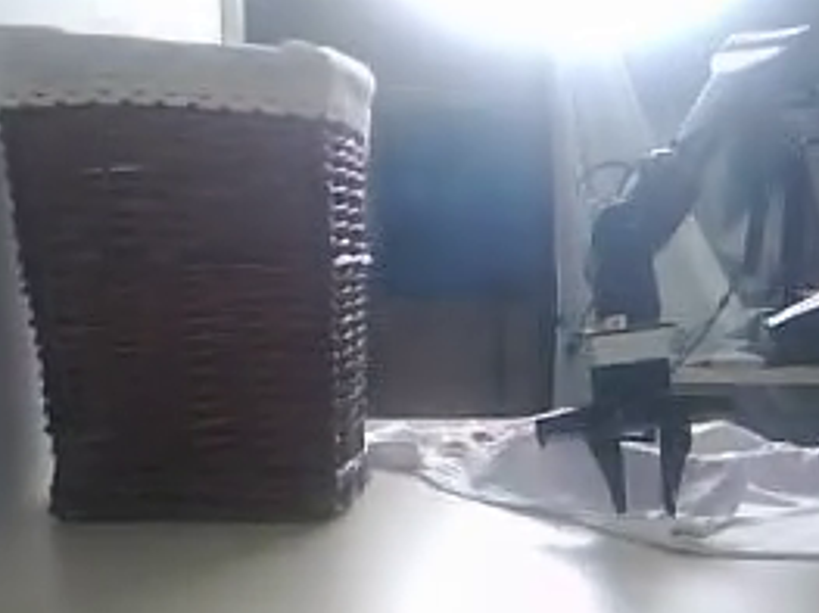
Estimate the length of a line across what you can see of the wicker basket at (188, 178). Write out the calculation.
Actual size ≈ 35.4 cm
Opposite edges: (179, 45), (179, 518)
Size in the image = 518 − 45 = 473 px
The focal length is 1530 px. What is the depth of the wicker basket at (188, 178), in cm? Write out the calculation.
Distance from the camera = focal length × actual size / size in the image = 1530 × 35.4 / 473 = 114.5 cm
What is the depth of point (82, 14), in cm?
132.6
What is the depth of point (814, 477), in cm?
139.0
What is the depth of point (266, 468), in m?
1.210
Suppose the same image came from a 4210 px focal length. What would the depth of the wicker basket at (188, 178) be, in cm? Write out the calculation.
Distance from the camera = focal length × actual size / size in the image = 4210 × 35.4 / 473 = 315.1 cm
